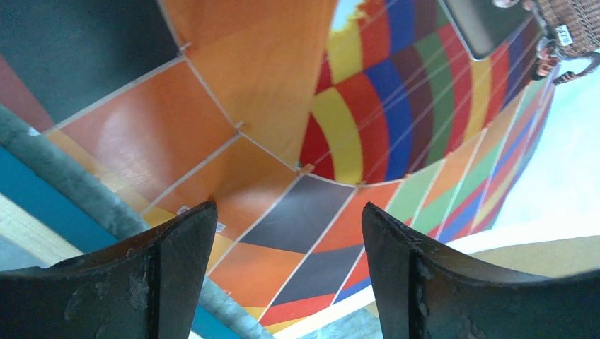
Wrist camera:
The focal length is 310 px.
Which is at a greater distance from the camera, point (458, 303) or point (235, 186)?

point (235, 186)

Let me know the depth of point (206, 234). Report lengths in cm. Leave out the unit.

13.6

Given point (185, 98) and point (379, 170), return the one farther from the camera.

point (379, 170)

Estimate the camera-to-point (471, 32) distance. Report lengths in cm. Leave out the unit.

13.5

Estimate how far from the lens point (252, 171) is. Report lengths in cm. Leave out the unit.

14.4

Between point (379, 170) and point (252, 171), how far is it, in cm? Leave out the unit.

6.6

